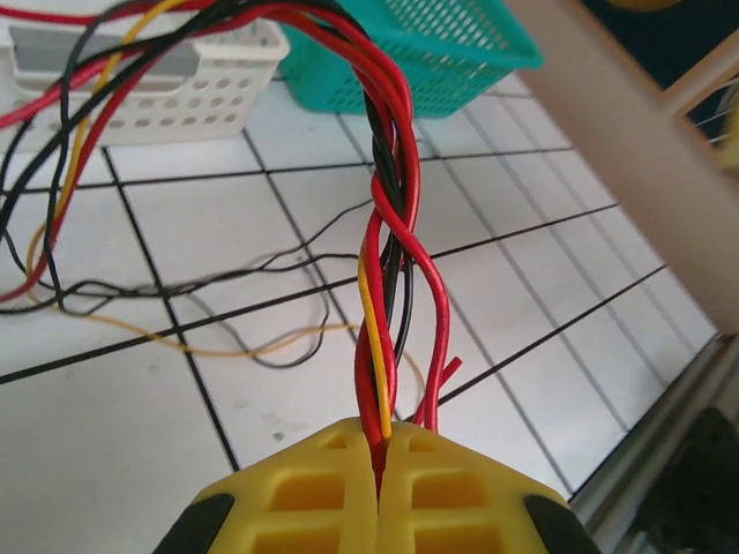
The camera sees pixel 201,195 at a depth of 294 mm.
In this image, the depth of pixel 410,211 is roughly 100 mm.
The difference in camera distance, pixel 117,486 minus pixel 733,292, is -402 mm.
